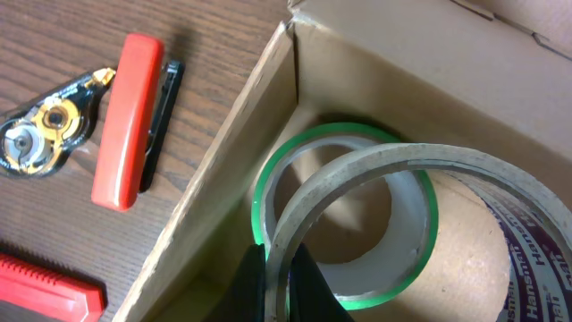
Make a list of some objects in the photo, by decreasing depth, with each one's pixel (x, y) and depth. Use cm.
red utility knife: [23, 284], 18.6 cm
red utility knife: [121, 162], 16.3 cm
green tape roll: [349, 134], 14.5 cm
cardboard box: [427, 71], 9.6 cm

